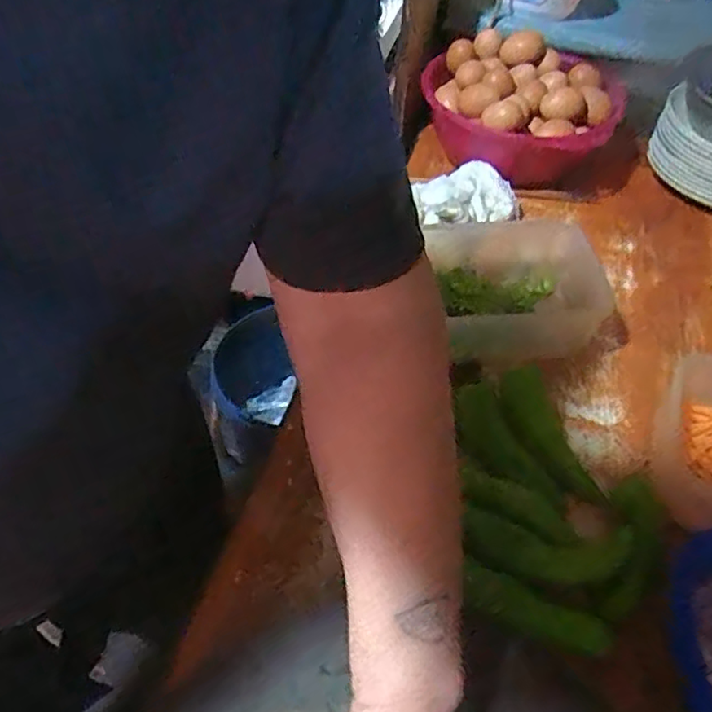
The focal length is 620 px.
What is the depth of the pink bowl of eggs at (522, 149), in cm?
81.4
